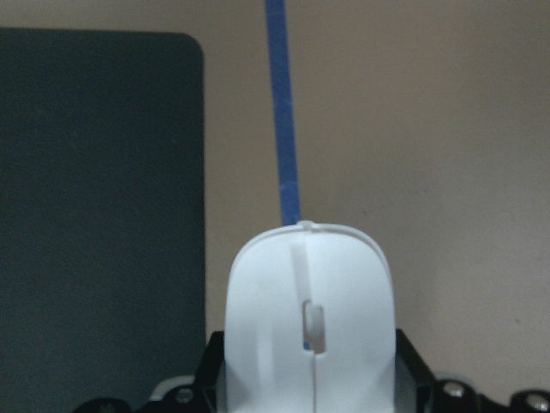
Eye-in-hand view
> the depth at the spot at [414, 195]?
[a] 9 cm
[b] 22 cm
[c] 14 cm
[b]
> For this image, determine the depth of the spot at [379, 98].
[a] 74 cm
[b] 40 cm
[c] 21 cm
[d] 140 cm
[c]
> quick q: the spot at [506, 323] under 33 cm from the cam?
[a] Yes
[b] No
[a]
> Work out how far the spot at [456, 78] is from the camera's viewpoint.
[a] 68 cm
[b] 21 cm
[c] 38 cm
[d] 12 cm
[b]
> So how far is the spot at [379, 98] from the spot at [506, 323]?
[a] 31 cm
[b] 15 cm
[b]
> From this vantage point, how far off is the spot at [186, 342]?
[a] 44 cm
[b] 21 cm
[b]
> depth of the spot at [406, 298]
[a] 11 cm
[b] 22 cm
[b]
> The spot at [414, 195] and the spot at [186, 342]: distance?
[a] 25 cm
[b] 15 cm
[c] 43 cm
[b]
